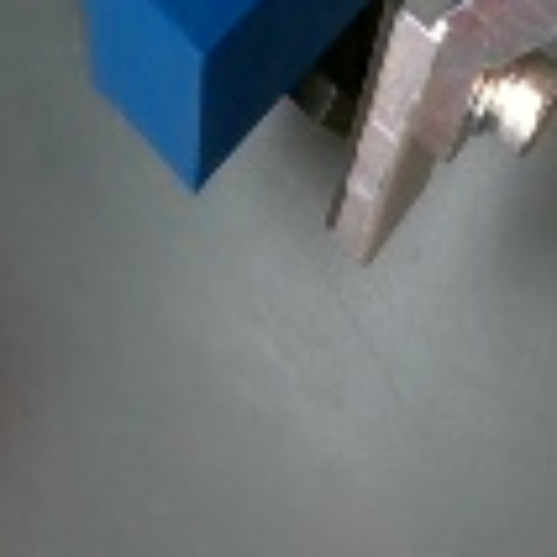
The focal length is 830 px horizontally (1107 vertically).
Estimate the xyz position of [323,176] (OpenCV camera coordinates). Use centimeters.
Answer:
(1.1, -2.1, 22.4)

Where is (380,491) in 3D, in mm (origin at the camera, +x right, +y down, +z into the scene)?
(25, 40, 220)

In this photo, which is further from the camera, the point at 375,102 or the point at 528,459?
the point at 528,459

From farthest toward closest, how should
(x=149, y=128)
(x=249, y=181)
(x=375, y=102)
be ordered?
(x=249, y=181)
(x=149, y=128)
(x=375, y=102)

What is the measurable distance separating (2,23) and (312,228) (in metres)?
0.12

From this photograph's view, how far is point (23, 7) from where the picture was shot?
0.833 feet

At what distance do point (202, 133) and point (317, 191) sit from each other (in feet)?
0.27

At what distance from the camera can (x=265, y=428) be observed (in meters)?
0.23

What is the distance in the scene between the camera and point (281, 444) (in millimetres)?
228

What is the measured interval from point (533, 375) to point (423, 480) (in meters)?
0.03

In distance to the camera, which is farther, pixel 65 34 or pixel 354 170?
pixel 65 34

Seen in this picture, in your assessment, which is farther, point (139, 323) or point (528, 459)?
point (139, 323)

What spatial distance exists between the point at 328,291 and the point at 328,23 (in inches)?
2.69

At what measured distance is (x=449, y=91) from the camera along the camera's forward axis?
120 mm

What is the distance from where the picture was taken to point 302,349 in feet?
0.74

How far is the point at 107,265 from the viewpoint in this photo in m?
0.24

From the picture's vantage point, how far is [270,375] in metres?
0.23

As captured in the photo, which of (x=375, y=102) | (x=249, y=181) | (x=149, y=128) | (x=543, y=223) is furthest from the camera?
(x=249, y=181)

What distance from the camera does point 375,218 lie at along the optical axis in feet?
0.46

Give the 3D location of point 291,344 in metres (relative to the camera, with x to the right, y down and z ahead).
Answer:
(0.003, 0.013, 0.227)

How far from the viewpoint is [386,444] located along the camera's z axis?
0.22 metres

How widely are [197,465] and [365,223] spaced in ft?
0.37

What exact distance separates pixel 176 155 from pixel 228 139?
1.0 cm
